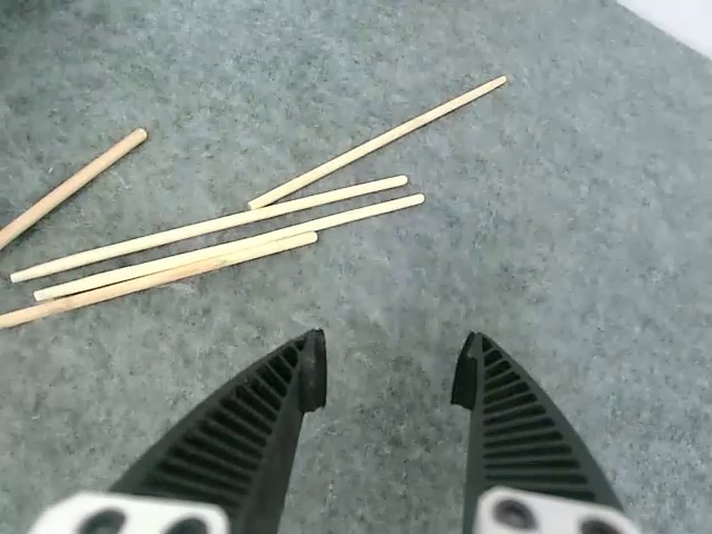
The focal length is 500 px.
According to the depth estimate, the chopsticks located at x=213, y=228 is 0.237 m from the camera.
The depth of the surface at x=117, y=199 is 0.234 m.
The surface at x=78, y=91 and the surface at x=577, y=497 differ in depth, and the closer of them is the surface at x=577, y=497.
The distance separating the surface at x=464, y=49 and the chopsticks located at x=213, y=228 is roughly 0.199 m.
